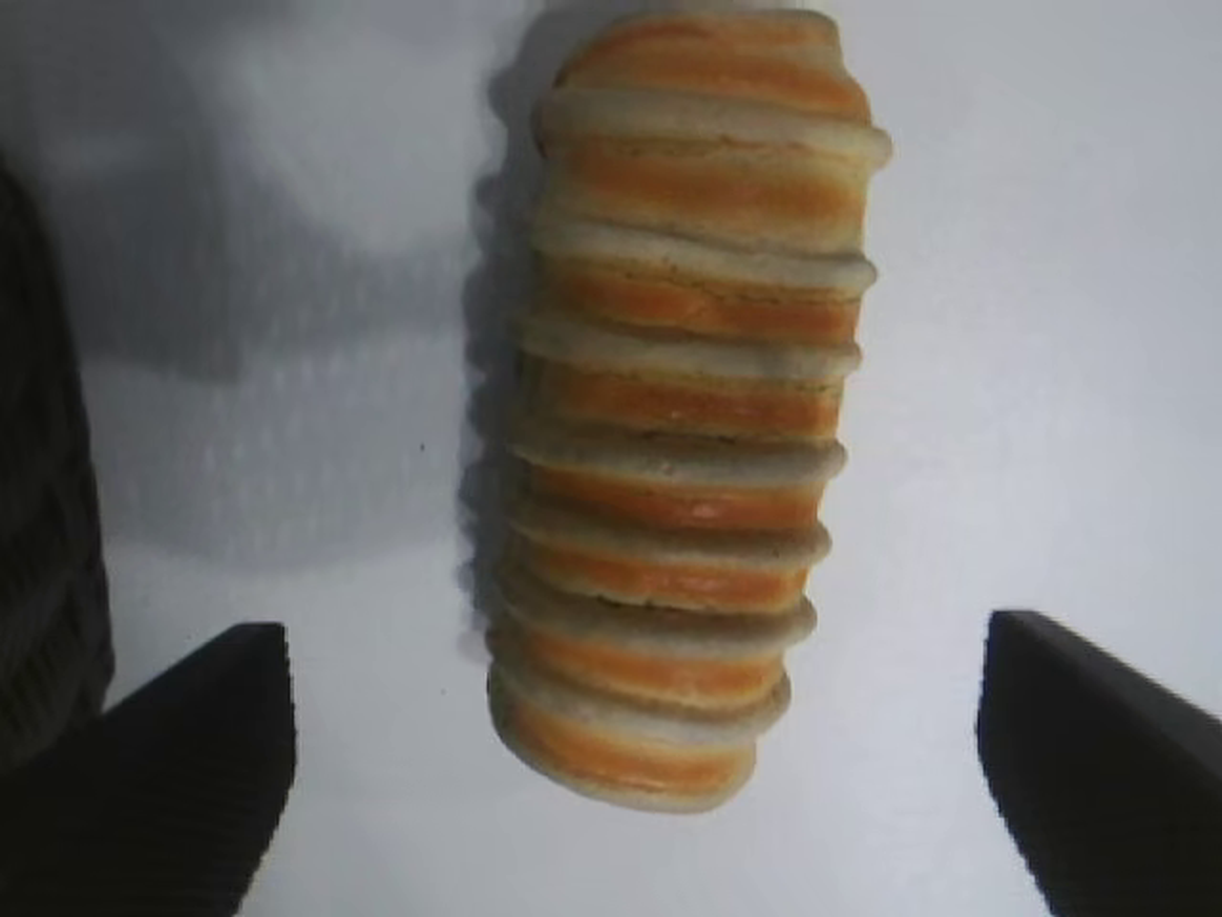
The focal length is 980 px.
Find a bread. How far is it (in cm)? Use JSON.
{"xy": [711, 144], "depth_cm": 14.9}
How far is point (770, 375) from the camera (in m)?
0.152
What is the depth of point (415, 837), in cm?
20.6
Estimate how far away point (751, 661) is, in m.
0.160
